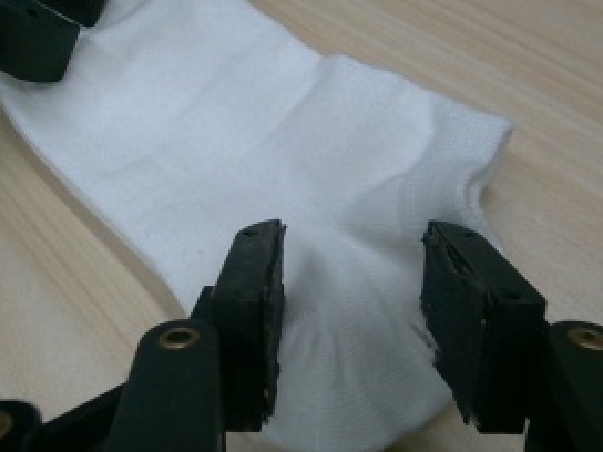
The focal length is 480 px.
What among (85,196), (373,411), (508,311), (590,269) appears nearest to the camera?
(508,311)

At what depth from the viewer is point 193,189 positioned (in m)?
0.124

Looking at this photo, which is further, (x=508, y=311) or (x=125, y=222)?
(x=125, y=222)

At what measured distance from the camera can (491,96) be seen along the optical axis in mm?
143

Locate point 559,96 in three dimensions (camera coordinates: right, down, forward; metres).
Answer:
(0.076, -0.038, 0.140)

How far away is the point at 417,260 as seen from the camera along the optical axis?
0.099 meters

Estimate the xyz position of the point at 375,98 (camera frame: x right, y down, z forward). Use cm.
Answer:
(1.9, -3.3, 12.3)

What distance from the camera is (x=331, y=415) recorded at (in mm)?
89

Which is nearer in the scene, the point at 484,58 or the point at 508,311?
the point at 508,311

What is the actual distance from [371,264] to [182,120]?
76mm

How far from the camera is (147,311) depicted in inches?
4.77

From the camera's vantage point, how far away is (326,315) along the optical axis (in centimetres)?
9.5

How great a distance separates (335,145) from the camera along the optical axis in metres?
0.119

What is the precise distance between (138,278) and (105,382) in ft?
0.087

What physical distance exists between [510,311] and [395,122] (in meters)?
0.063

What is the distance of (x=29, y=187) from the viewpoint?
0.147 metres

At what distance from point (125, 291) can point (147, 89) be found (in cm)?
6.6

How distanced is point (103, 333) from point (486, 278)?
0.095m

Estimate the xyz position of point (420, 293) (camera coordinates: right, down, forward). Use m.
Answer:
(0.024, 0.014, 0.096)

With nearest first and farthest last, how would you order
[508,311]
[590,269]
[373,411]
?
[508,311], [373,411], [590,269]

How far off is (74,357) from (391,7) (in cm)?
14.6

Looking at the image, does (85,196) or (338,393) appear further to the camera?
(85,196)

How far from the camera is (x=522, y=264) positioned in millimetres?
118
